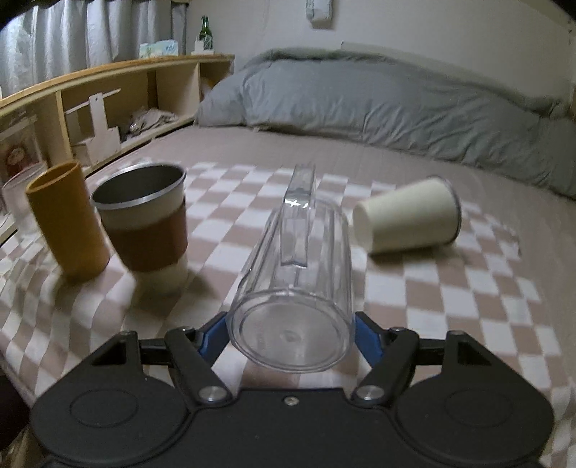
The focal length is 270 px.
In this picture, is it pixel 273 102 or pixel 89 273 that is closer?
pixel 89 273

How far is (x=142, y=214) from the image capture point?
164 millimetres

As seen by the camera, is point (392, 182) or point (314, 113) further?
point (314, 113)

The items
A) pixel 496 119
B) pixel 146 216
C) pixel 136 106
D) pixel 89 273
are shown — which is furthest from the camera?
pixel 136 106

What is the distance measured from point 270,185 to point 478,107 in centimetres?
104.5

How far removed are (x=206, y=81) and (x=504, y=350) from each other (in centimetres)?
151.9

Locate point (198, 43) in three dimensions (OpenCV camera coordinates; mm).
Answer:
(-466, -1003, 957)

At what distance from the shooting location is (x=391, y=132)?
2.815ft

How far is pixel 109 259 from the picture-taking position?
0.258 metres

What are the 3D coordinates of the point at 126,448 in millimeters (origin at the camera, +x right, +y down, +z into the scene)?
(-32, 38, 32)

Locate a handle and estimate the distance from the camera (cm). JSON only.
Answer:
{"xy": [298, 259], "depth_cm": 13.5}

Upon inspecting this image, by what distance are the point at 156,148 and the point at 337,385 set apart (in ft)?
2.808

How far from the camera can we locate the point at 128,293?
0.738 ft

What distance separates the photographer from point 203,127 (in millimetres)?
961

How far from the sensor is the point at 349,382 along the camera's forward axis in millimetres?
171

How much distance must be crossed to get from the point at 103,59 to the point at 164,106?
42.0 centimetres

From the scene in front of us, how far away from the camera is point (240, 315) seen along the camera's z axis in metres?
0.114

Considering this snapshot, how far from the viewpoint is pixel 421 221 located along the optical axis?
25.3 cm

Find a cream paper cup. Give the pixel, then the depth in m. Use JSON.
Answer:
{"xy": [406, 220], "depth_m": 0.253}
